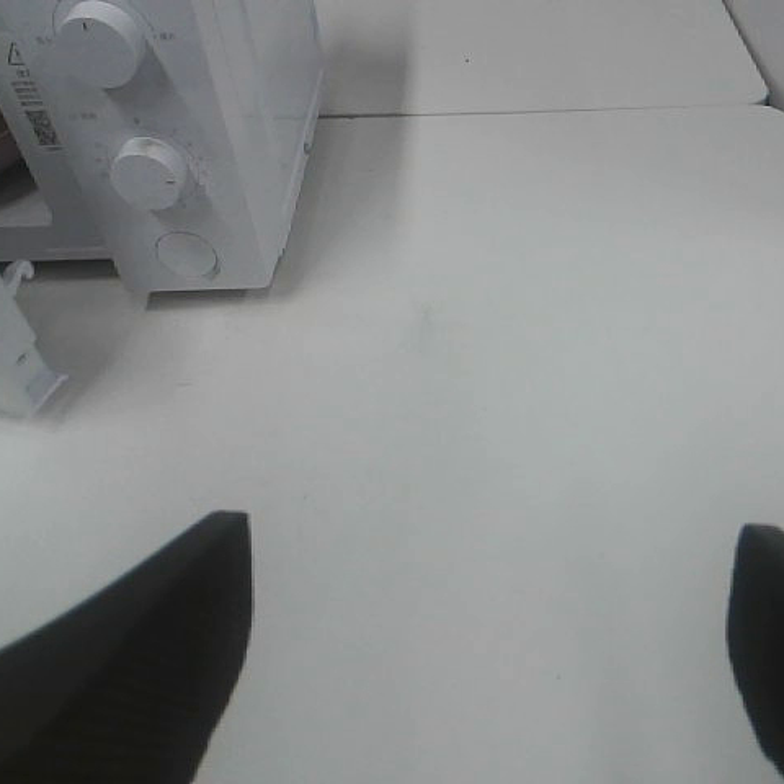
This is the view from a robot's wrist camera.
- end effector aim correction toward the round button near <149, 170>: left by 0.182 meters, up by 0.010 meters
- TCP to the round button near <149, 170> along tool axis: 0.354 meters
